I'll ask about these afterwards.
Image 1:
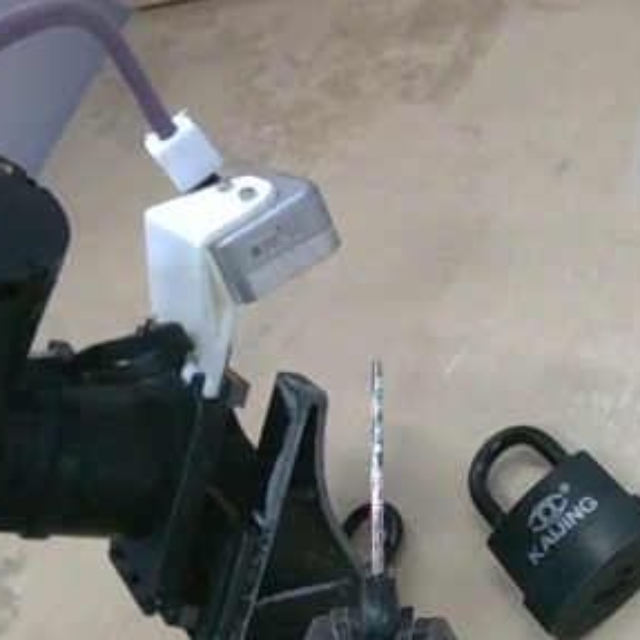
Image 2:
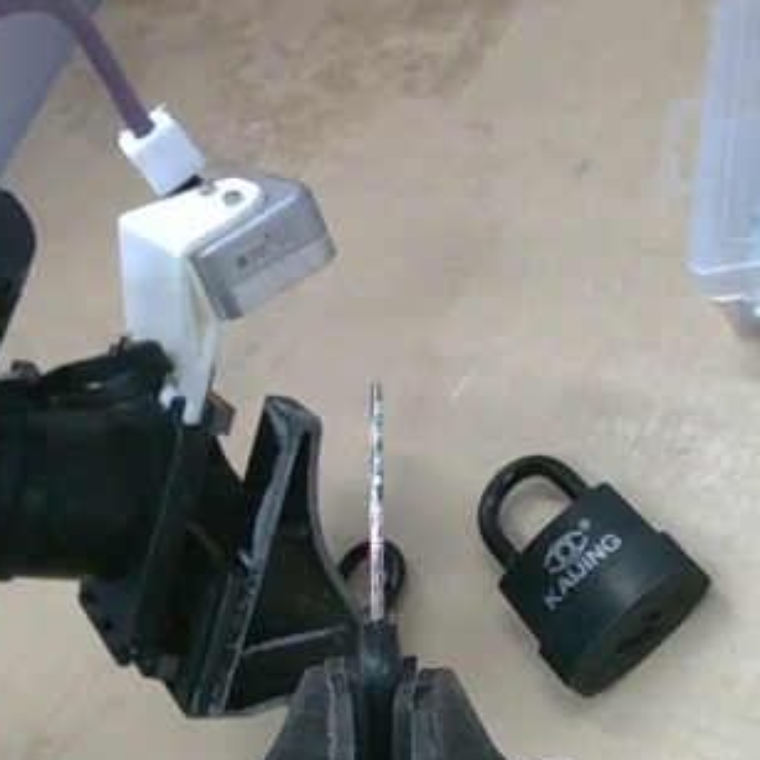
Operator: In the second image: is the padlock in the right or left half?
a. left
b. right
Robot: b
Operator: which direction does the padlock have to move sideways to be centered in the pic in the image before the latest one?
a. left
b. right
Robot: a
